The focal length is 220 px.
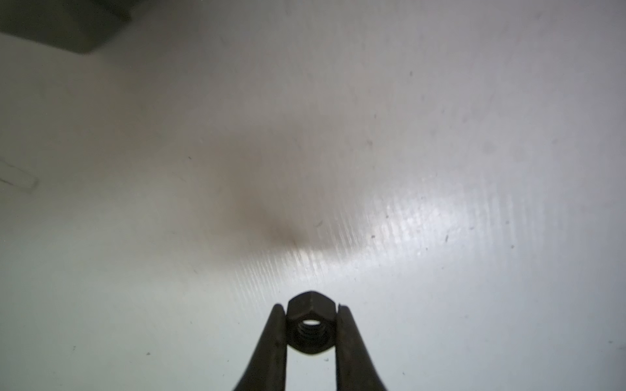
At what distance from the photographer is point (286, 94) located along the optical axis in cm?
10.4

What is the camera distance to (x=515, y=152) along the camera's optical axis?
105 mm

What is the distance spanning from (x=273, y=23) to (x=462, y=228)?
0.133m

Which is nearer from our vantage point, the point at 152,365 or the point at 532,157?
the point at 532,157

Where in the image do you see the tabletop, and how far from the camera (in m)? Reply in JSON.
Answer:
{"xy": [441, 135], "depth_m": 0.105}

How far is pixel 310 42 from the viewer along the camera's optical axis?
9.8cm

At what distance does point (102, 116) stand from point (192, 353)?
14.6 centimetres

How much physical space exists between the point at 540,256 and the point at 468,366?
7.8cm

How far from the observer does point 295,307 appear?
0.088 m

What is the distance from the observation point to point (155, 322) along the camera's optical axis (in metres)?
0.144

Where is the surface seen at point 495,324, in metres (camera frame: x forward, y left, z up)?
(0.131, -0.110, -0.073)

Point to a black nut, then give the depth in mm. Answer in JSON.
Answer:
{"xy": [309, 304], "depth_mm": 86}

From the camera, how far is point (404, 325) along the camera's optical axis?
0.135 metres

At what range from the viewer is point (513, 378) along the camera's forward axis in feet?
0.460

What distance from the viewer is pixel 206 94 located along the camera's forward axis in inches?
4.18

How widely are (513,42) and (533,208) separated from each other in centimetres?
7.5

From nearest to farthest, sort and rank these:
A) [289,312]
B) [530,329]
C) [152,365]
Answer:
[289,312] → [530,329] → [152,365]

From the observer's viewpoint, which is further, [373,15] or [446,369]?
[446,369]

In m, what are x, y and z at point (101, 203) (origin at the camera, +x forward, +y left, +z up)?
(0.124, 0.120, -0.005)
